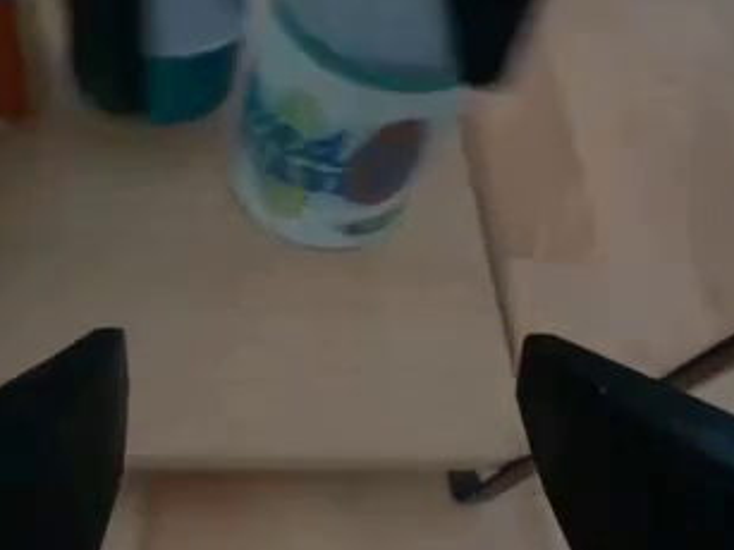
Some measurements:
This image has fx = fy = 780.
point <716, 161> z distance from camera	40.3 cm
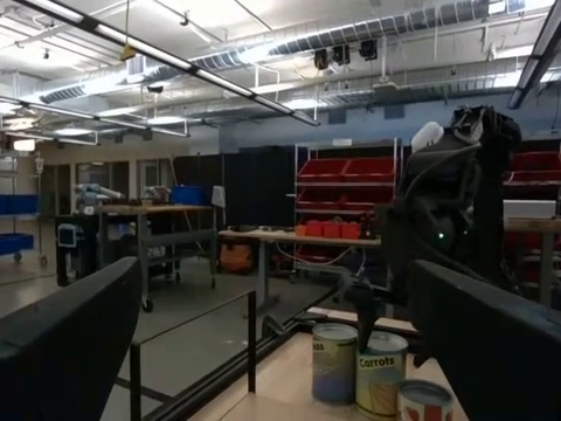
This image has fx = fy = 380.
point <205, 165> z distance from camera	458.5 cm
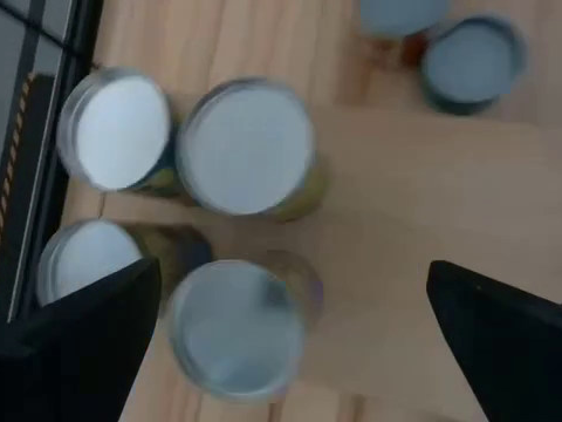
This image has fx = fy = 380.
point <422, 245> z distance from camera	24.8 cm
